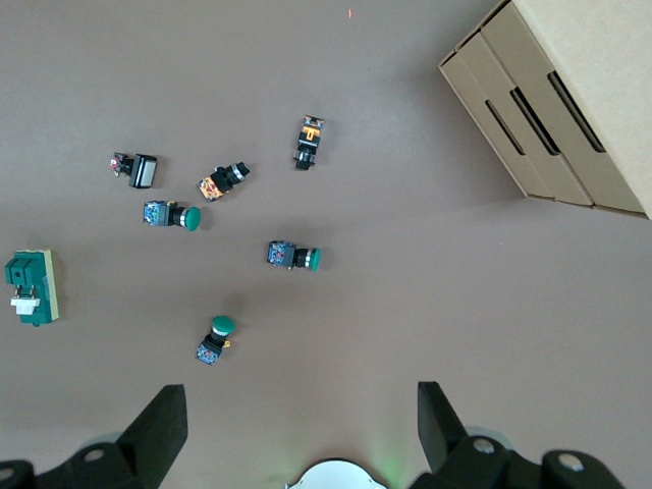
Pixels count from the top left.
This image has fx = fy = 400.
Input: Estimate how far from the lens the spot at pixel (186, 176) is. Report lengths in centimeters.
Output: I'd say 61.2 centimeters.
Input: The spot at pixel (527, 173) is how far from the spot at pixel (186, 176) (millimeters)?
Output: 501 millimeters
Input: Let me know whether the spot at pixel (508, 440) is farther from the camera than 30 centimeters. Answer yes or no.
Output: yes
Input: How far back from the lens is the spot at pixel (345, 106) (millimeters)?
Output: Maybe 584 millimeters.
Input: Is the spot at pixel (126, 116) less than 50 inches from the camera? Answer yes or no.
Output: yes
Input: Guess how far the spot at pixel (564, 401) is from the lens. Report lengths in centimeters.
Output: Estimated at 67.6 centimeters.
